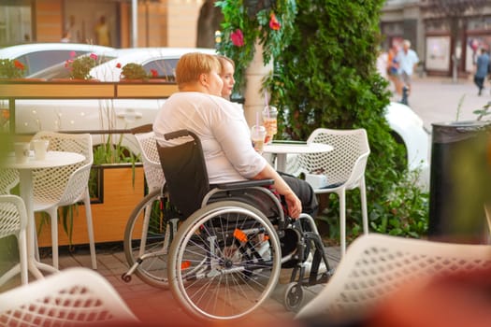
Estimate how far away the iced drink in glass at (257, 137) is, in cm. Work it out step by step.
Endpoints: (259, 125), (259, 153)
True size ~ 14.8 cm
Apparent size = 153 - 125 = 28 px
Focal length ~ 1610 px
Distance from the camera = focal length * true size / apparent size = 1610 * 14.8 / 28 = 851.0 cm
